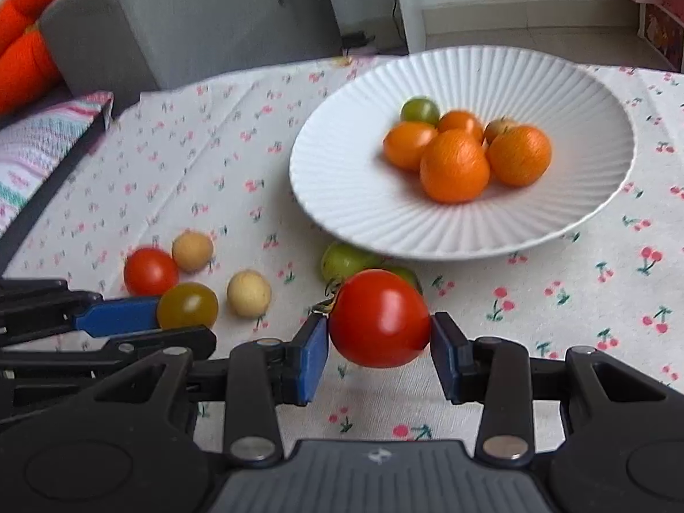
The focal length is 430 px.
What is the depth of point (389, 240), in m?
0.200
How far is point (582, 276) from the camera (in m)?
0.201
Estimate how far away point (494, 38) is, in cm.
115.2
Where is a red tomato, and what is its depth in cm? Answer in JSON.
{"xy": [379, 318], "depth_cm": 13.1}
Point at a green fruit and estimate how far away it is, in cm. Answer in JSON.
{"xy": [419, 111], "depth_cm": 28.0}
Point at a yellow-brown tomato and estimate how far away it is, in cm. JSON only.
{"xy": [186, 307], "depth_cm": 18.3}
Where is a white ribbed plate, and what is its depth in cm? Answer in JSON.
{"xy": [359, 202], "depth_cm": 24.0}
